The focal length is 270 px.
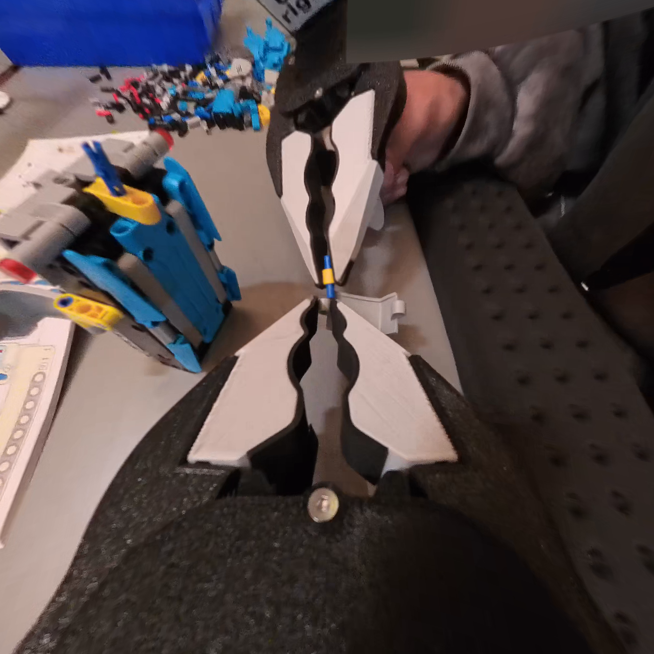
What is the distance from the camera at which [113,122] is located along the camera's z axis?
1.066ft

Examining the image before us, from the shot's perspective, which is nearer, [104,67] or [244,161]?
[244,161]

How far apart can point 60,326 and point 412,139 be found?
263mm

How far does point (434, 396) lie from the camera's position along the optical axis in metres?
0.079

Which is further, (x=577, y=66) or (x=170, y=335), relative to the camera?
(x=577, y=66)

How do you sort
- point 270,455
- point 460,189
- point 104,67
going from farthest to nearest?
point 104,67 → point 460,189 → point 270,455

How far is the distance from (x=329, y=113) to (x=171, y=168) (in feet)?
0.362

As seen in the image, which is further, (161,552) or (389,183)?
(389,183)

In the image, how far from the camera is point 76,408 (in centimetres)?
16.7

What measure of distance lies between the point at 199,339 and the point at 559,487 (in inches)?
8.05

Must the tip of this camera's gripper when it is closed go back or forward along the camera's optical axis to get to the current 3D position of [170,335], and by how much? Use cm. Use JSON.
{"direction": "back", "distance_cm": 1.8}

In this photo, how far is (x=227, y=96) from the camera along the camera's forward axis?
1.136 feet

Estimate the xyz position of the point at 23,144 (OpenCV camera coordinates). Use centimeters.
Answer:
(-33.1, -19.8, 29.9)

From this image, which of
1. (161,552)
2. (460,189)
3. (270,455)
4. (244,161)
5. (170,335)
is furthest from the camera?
(244,161)

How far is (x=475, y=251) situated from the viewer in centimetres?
21.3

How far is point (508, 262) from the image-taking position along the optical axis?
8.17 inches

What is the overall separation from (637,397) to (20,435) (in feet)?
1.163

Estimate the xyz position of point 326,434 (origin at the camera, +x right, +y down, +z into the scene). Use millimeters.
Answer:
(0, 64, 164)

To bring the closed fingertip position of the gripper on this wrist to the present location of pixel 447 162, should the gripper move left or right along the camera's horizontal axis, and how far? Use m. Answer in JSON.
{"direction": "right", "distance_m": 0.104}

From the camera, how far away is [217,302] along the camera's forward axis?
170 millimetres

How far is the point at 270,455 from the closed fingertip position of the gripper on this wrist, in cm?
9.8

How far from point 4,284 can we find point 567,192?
490mm

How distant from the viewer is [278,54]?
39.8 cm

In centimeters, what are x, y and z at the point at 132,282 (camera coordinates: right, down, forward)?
(-7.5, -1.7, 10.5)

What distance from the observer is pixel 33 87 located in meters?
0.363

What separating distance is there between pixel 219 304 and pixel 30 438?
12.8 cm

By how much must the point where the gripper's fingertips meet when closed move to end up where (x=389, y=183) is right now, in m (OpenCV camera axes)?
(0.048, -0.096, 0.058)
